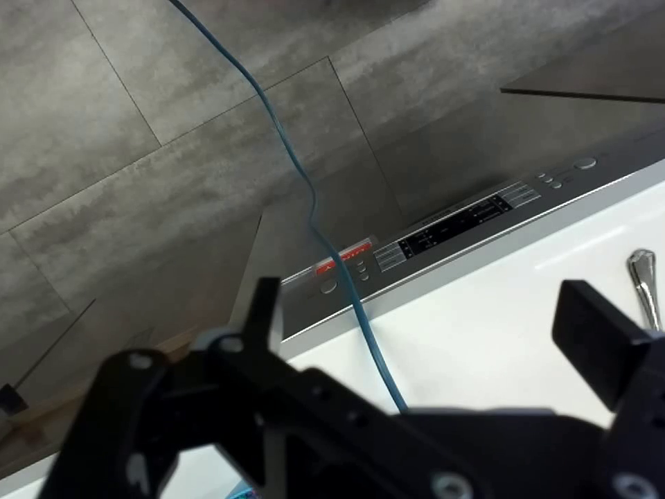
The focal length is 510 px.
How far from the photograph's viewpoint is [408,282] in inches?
19.50

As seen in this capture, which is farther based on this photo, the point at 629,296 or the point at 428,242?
the point at 428,242

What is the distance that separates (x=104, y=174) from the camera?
4.146ft

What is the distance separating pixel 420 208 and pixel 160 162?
0.79 m

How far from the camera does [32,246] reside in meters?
1.31

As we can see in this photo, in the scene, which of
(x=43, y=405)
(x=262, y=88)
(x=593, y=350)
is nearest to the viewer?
(x=593, y=350)

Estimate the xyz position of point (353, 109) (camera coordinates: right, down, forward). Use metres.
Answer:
(0.050, -0.340, 1.230)

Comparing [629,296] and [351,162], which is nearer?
[629,296]

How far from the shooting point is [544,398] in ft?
1.66

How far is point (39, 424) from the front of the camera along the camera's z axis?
2.231 feet

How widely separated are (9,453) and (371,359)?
0.50 meters

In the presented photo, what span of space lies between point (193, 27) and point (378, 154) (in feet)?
1.70

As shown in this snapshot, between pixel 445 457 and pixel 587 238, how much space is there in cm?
43.3

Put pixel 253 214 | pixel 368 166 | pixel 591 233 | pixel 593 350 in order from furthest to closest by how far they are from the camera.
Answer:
1. pixel 253 214
2. pixel 368 166
3. pixel 591 233
4. pixel 593 350

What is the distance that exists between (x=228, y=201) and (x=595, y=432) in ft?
4.13

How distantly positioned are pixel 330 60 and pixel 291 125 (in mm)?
176

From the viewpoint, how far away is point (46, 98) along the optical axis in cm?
119.3

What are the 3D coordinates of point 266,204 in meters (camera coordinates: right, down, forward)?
(-0.172, -0.118, 1.311)

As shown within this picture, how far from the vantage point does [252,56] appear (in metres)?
1.18

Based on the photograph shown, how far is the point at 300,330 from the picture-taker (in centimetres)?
49.7

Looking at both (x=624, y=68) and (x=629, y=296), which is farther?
(x=624, y=68)

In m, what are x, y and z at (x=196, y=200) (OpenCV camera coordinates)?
(-0.350, -0.126, 1.298)

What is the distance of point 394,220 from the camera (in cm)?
73.6
